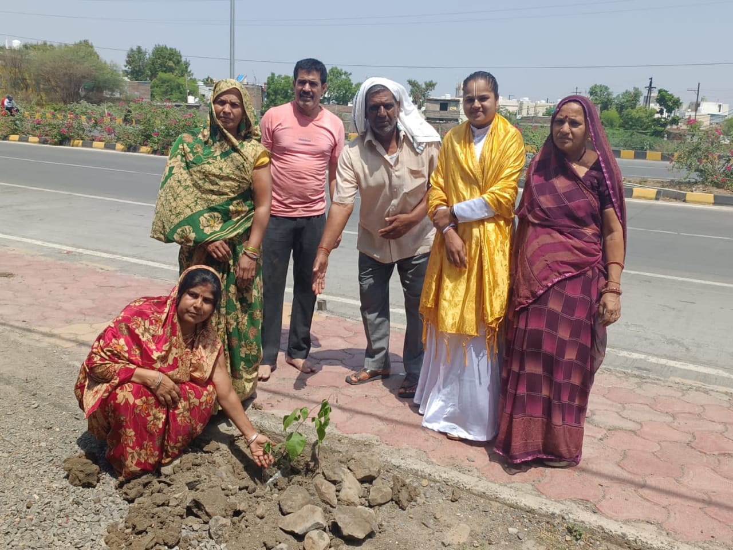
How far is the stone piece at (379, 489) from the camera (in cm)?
289.3
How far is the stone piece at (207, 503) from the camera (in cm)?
276.2
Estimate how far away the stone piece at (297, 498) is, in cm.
281.6
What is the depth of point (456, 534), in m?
2.703
